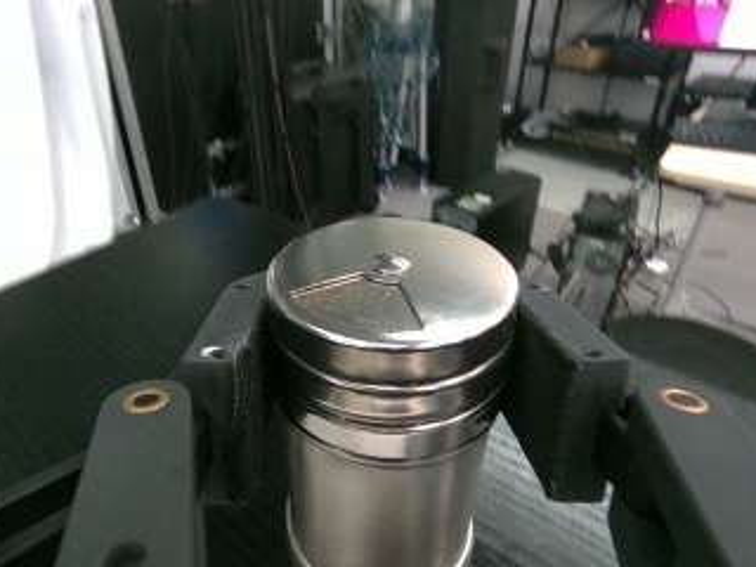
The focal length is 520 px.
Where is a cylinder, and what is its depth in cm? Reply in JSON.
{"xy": [362, 431], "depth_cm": 6.9}
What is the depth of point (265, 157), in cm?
131.8
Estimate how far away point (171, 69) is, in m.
1.785
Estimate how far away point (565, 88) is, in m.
2.872
